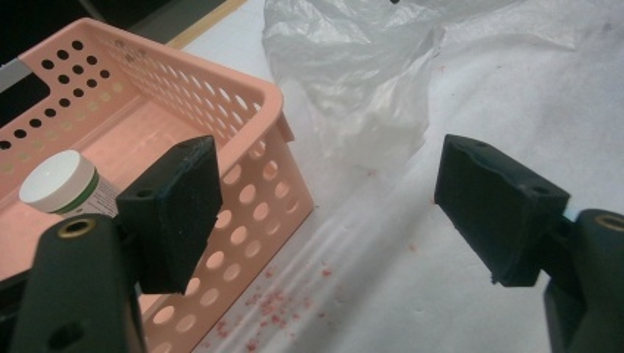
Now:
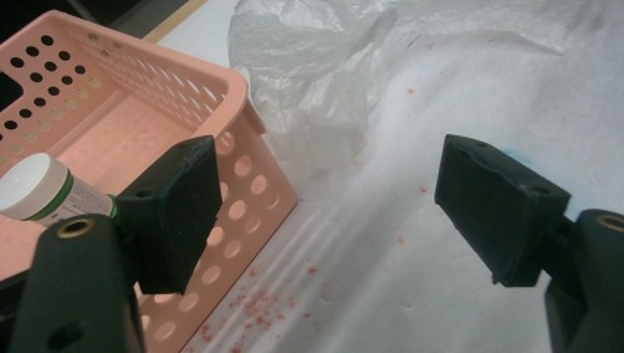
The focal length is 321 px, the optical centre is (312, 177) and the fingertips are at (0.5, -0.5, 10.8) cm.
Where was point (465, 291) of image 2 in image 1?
[474, 298]
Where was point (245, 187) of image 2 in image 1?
[269, 191]
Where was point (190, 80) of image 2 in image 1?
[222, 88]
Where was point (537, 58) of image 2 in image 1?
[552, 62]
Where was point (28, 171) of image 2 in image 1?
[59, 166]
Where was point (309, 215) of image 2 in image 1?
[325, 221]
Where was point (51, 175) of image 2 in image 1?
[80, 171]
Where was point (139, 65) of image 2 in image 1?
[165, 71]
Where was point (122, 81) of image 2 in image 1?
[145, 86]
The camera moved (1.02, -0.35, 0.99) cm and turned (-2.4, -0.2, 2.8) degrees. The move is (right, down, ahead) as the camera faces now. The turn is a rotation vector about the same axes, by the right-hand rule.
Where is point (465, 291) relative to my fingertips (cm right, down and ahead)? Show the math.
In image 1: (474, 298)
Lens distortion: small
With the camera's turn undone = (474, 298) rotated by (2.4, 0.2, -2.8) degrees = (478, 275)
Shift in y = 275 - 291 = -16 px
Pixels from centre = 275 - 177 = 98 px
Depth = (focal length * move down - pixels from centre * move ahead) / shift = (321 * (-0.35) - 98 * 0.99) / (-16) = (-112.35 - 97.02) / (-16) = -209.37 / (-16) = 13.1 cm
Right of the camera = (x - centre x) * depth / focal length = (465 - 312) * 13.1 / 321 = 6.2 cm
Down from the camera = (y - centre y) * depth / focal length = (291 - 177) * 13.1 / 321 = 4.7 cm
Offset = (right, down, depth) - fingertips = (6.2, 4.7, 13.1) - (0.5, -0.5, 10.8) = (5.7, 5.2, 2.3) cm
Is that point where the fingertips would close? no
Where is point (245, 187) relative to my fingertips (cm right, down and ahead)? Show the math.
In image 1: (269, 191)
Lens distortion: small
With the camera's turn undone = (269, 191) rotated by (2.4, 0.2, -2.8) degrees = (271, 180)
Shift in x = 271 - 245 = 26 px
Pixels from centre = 271 - 312 = -41 px
Depth = (focal length * move right - pixels from centre * move ahead) / shift = (321 * 1.02 - (-41) * 0.99) / 26 = (327.42 - (-40.59)) / 26 = 368.01 / 26 = 14.2 cm
Right of the camera = (x - centre x) * depth / focal length = (245 - 312) * 14.2 / 321 = -3.0 cm
Down from the camera = (y - centre y) * depth / focal length = (187 - 177) * 14.2 / 321 = 0.4 cm
Offset = (right, down, depth) - fingertips = (-3.0, 0.4, 14.2) - (0.5, -0.5, 10.8) = (-3.5, 0.9, 3.4) cm
Is that point where the fingertips would close? no
